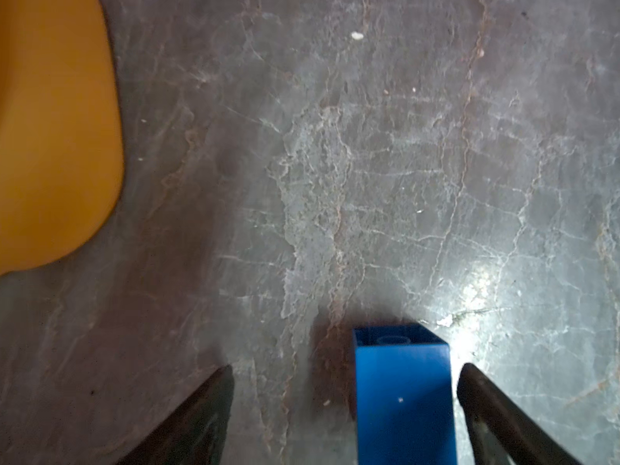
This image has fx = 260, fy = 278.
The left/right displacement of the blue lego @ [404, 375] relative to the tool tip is 1.9 cm to the right.
